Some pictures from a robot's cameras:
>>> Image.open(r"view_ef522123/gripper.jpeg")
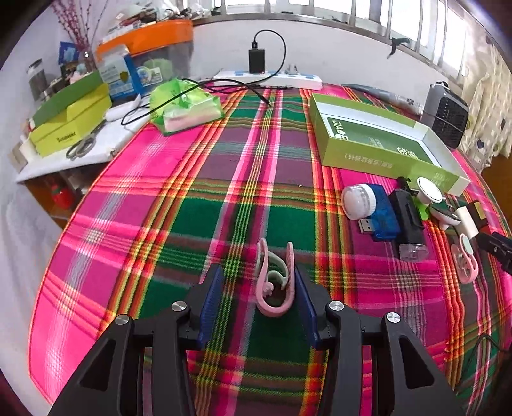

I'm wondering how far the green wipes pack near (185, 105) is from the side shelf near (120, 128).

My estimate is 19.2 centimeters.

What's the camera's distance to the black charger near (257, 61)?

34.7 centimeters.

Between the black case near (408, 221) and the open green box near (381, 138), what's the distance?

They're about 17.7 centimeters apart.

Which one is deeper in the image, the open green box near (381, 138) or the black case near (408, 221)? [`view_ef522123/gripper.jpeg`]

The open green box sits farther back.

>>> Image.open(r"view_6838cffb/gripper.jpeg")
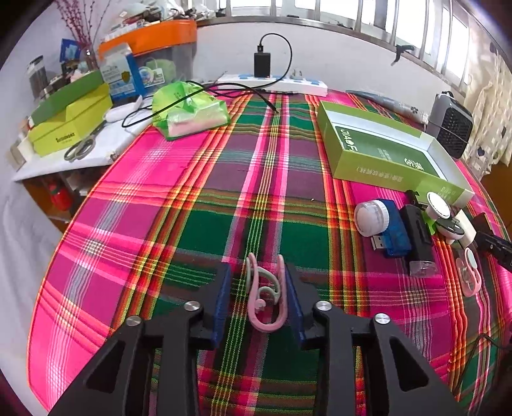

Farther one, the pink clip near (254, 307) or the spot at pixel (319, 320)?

The pink clip near (254, 307) lies farther out.

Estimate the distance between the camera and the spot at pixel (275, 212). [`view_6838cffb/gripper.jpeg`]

It's roughly 15.8 centimeters from the lens.

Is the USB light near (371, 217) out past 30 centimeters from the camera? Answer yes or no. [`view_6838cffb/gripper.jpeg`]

no

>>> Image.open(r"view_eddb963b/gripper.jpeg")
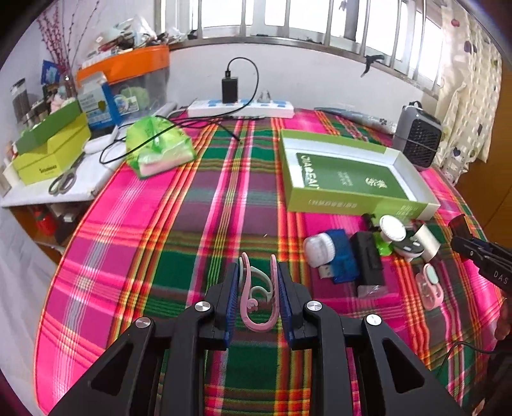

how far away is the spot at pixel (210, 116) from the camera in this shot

41.2 centimeters.

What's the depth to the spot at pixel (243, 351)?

I'd say 12.1 centimeters.

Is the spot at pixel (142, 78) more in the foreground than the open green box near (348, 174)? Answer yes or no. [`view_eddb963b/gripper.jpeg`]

no

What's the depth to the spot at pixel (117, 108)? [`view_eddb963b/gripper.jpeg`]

I'd say 39.7 centimeters.

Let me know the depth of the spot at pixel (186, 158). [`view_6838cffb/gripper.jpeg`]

Somewhere near 20.6 centimeters.

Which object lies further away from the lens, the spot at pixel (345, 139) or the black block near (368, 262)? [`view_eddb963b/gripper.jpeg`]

I think the spot at pixel (345, 139).

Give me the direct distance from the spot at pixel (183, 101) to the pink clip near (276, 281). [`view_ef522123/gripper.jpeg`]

approx 24.3 centimeters

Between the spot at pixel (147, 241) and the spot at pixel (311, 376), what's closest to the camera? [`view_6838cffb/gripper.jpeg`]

the spot at pixel (311, 376)

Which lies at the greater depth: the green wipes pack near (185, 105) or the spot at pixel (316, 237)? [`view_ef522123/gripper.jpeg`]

I'd go with the green wipes pack near (185, 105).

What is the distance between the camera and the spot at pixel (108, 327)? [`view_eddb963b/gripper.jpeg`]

Depth: 11.8 centimeters.

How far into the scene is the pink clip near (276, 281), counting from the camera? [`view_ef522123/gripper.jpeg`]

Depth: 12.2 centimeters.

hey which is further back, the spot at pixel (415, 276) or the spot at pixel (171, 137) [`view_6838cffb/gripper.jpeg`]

The spot at pixel (171, 137), I'd say.

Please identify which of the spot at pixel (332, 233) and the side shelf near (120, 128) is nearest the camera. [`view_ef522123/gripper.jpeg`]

The spot at pixel (332, 233), it seems.

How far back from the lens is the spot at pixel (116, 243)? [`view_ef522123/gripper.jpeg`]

I'd estimate 13.8 centimeters.

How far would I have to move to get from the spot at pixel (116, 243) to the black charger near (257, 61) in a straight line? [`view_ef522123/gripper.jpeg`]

Roughly 45.3 centimeters.

